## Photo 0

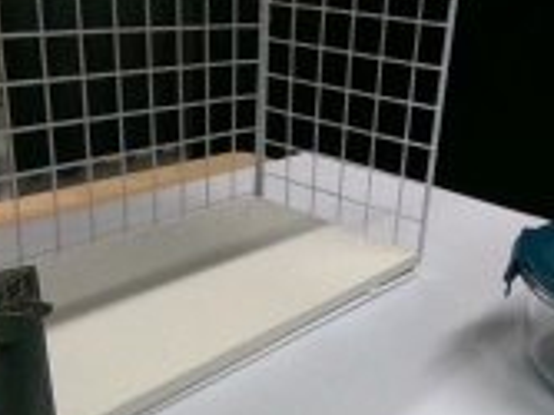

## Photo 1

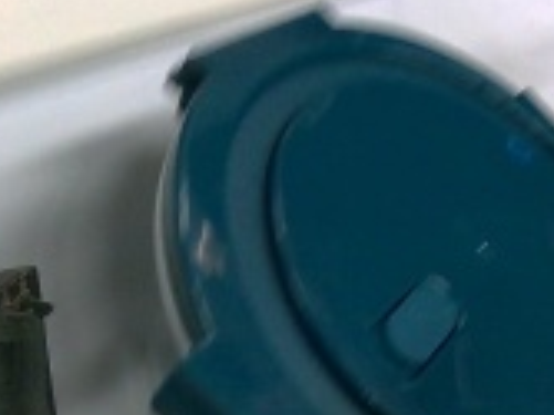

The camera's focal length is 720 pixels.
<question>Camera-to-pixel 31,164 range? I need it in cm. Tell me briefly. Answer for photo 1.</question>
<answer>Pixel 31,164 lies at roughly 21.4 cm from the camera.</answer>
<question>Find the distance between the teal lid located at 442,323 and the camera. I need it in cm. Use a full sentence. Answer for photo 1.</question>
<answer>The range from the camera to the teal lid located at 442,323 is 14.7 cm.</answer>
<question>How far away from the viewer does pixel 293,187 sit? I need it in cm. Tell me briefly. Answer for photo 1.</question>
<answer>The camera depth at pixel 293,187 is 15.3 cm.</answer>
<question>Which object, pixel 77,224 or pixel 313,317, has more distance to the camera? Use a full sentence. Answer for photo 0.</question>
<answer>Checking pixel 77,224 against pixel 313,317, the farther from the camera turns out to be pixel 77,224.</answer>
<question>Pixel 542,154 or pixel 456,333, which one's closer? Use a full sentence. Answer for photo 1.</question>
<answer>Of pixel 456,333 and pixel 542,154, the camera is closer to pixel 456,333.</answer>
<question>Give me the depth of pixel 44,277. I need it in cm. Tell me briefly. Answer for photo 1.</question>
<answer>The depth of pixel 44,277 is 19.5 cm.</answer>
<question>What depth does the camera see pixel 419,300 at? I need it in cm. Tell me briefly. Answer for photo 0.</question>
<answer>From the lens, pixel 419,300 is about 45.9 cm away.</answer>
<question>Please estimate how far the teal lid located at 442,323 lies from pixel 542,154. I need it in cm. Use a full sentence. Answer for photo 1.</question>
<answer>Measured point to point, the teal lid located at 442,323 and pixel 542,154 are 8.1 cm apart.</answer>
